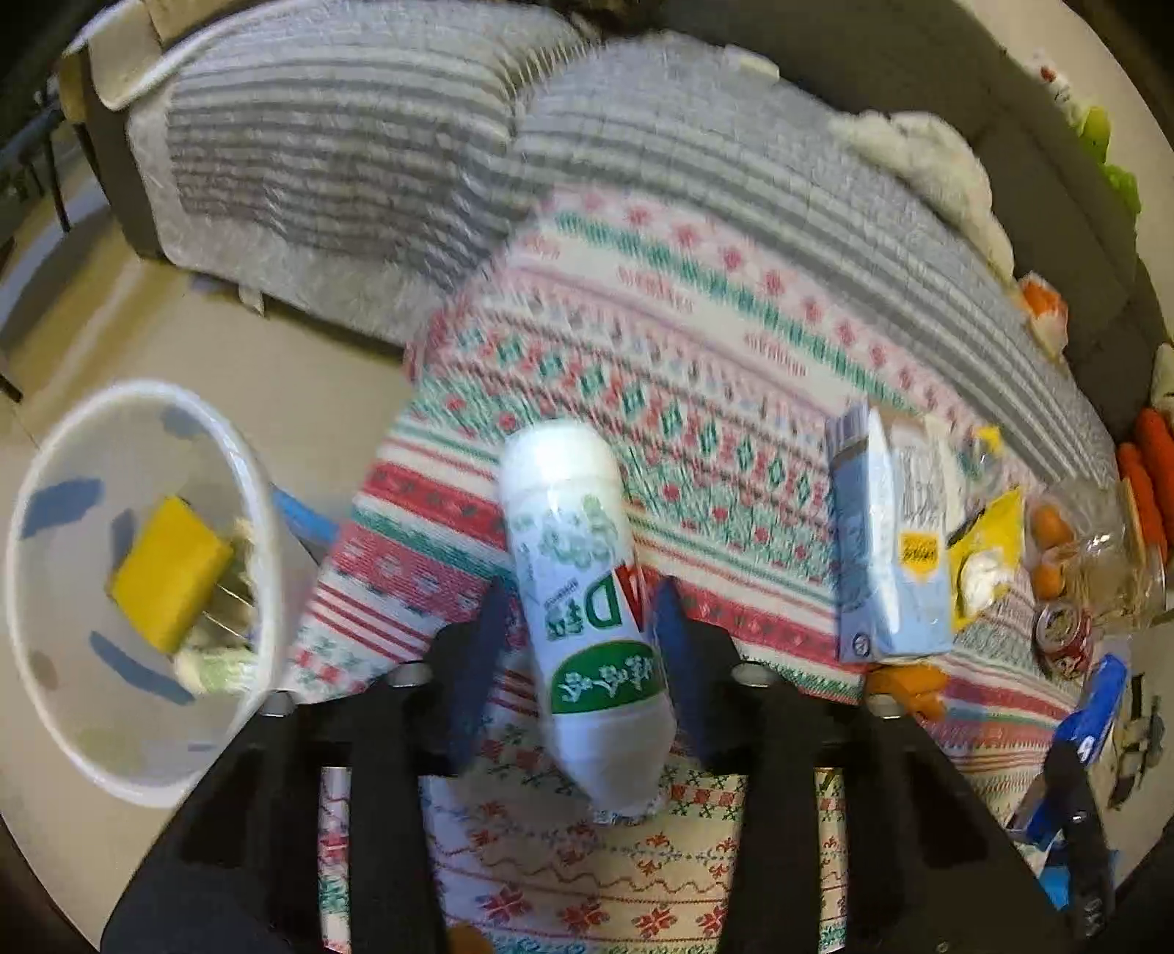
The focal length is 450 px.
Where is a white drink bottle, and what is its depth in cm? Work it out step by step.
Location: (580, 573)
Endpoints: (528, 633), (633, 610)
Size in the image = √((633 - 528)² + (633 - 610)²) = 107 px
Real size ≈ 2.8 cm
Depth = focal length · real size / size in the image = 450 · 2.8 / 107 = 11.8 cm
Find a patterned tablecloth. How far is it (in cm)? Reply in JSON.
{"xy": [734, 382], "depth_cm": 19.9}
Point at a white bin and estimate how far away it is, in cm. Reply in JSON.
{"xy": [250, 470], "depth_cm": 13.9}
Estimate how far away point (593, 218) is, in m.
0.214
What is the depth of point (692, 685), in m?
0.083
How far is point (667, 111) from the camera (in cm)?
22.7
